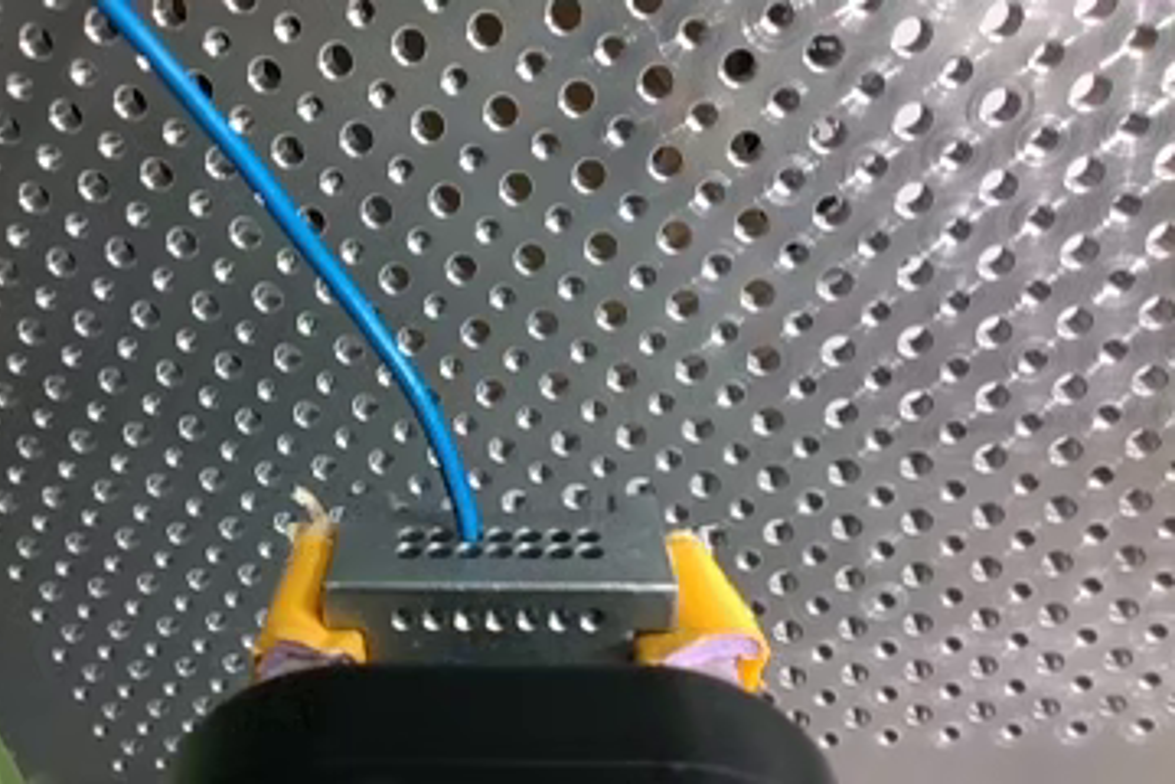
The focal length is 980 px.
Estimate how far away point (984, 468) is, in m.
0.287
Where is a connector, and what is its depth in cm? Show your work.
Pixel: (501, 596)
Edge pixels: (327, 591), (673, 581)
Size in pixels = sqrt((673 - 327)^2 + (591 - 581)^2) = 346 px
Real size ≈ 4.3 cm
Distance from the camera = focal length * real size / size in pixels = 980 * 4.3 / 346 = 12.2 cm
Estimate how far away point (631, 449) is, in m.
0.300
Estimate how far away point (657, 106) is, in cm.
25.0
